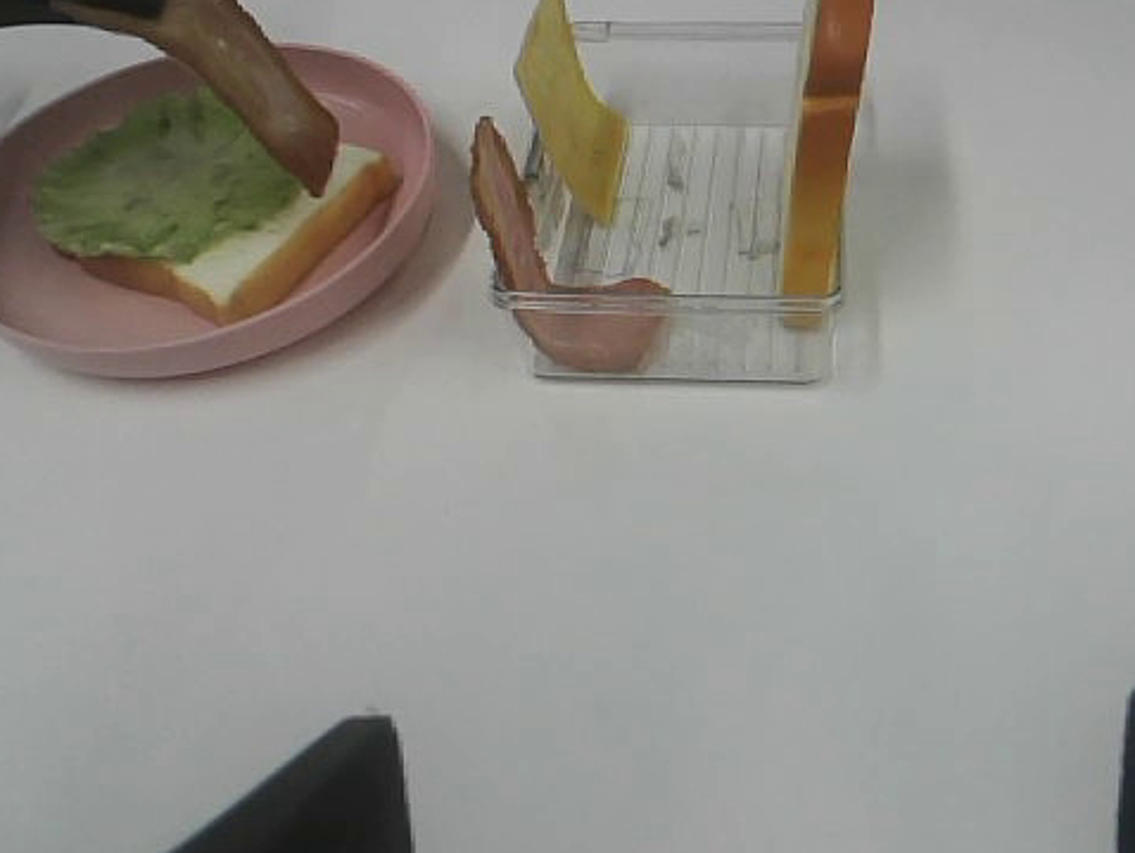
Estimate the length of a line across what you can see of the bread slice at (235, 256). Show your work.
Physical size ≈ 11.0 cm
Edge pixels: (149, 294), (394, 188)
Size in pixels = sqrt((394 - 149)^2 + (294 - 188)^2) = 267 px
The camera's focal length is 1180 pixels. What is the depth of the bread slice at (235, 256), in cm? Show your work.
Distance = focal length * physical size / size in pixels = 1180 * 11.0 / 267 = 48.6 cm
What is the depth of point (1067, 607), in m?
0.40
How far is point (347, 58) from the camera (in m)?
0.56
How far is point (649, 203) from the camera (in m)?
0.54
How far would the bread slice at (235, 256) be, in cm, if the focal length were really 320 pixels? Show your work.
Distance = focal length * physical size / size in pixels = 320 * 11.0 / 267 = 13.2 cm
